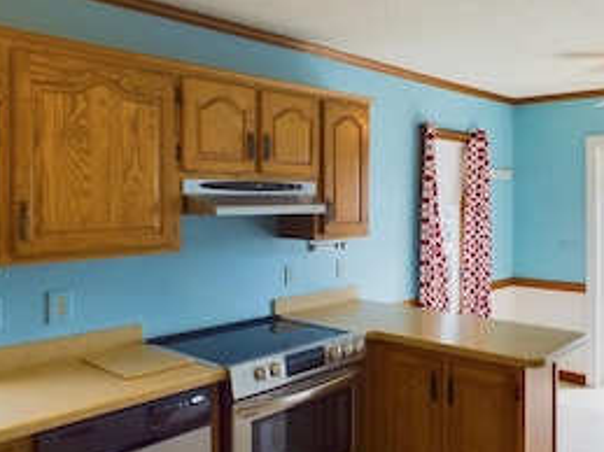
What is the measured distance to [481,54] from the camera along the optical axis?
345 centimetres

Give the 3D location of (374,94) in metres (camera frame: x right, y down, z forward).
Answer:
(0.49, -0.84, 3.86)

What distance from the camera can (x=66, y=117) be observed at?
2.32m

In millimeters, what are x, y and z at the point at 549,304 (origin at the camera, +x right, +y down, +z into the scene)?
(2045, 637, 4816)

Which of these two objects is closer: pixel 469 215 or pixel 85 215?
pixel 85 215

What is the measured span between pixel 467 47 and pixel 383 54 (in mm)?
524

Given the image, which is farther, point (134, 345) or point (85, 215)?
point (134, 345)

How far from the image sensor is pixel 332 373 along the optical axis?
2.78 metres

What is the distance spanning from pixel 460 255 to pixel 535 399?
204 cm

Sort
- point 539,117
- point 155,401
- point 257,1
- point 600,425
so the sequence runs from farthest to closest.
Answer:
point 539,117
point 600,425
point 257,1
point 155,401

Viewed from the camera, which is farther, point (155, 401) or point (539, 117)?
point (539, 117)

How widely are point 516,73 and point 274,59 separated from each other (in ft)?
5.49

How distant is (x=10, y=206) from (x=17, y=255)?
17 cm

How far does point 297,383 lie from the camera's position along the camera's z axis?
2639mm

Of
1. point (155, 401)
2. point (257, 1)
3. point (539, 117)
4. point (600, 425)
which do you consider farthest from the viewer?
point (539, 117)

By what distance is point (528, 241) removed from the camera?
493 centimetres

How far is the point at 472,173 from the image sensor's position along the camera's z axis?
4.43 meters

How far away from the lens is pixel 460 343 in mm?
2669

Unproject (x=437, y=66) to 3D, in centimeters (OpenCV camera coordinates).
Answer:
(89, -102, 382)

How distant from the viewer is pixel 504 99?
4.82 m

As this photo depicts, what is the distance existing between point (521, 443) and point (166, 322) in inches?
64.9

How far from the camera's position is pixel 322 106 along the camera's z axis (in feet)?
10.1

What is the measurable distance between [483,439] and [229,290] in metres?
1.41
